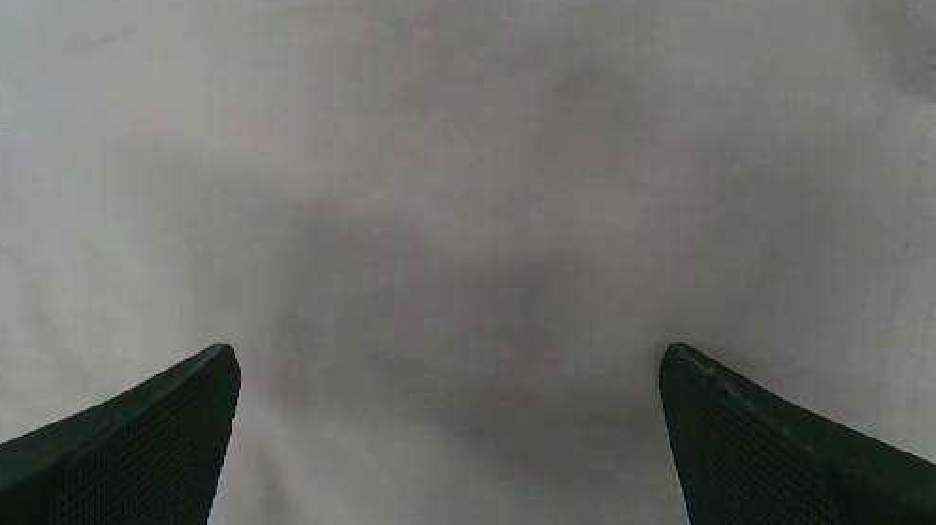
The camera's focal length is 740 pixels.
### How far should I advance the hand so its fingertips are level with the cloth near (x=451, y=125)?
0.040 m

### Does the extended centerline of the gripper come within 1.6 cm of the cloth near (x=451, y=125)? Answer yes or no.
No

